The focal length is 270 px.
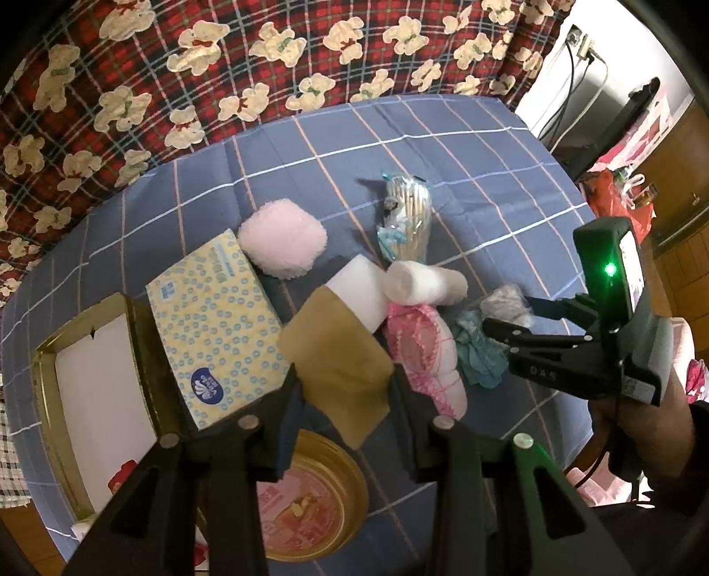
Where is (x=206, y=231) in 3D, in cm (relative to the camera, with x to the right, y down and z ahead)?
(-15.1, -7.7, 25.8)

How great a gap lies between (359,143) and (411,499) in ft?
1.328

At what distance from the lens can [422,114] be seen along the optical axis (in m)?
0.343

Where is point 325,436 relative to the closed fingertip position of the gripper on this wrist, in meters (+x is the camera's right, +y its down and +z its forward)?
(-0.017, 0.077, 0.074)

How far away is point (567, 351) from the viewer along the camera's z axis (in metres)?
0.132

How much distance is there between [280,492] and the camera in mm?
145

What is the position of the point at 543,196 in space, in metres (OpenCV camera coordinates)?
(0.301, -0.163, 0.311)

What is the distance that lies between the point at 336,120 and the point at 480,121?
26.0 cm

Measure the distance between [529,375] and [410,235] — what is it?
0.158 m

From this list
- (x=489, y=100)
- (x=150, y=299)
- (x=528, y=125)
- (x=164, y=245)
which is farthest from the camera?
(x=528, y=125)

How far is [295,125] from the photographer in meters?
0.316

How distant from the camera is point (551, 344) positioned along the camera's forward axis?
152 mm

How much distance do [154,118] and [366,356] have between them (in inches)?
14.18

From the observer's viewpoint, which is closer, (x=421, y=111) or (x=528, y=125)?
(x=421, y=111)

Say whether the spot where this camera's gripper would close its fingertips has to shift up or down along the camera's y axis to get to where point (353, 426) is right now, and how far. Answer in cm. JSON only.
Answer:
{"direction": "down", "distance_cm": 2.3}

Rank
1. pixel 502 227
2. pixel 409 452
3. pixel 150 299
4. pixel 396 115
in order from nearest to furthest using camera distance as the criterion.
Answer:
pixel 409 452 → pixel 150 299 → pixel 502 227 → pixel 396 115

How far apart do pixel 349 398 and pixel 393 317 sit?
92 millimetres

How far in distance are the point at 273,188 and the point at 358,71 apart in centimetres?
23.7

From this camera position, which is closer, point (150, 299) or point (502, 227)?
point (150, 299)

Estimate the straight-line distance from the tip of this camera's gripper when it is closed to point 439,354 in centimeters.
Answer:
8.9

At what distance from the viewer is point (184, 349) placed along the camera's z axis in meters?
0.168

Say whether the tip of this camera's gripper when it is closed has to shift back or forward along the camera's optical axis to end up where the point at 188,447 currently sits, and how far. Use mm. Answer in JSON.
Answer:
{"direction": "back", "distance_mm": 64}

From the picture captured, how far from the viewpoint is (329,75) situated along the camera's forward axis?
0.285m

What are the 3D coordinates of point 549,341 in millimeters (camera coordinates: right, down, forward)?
(147, 28, 155)

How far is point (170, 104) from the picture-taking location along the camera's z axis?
0.206m

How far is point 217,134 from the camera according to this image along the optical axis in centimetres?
30.0

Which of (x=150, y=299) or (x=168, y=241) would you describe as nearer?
(x=150, y=299)
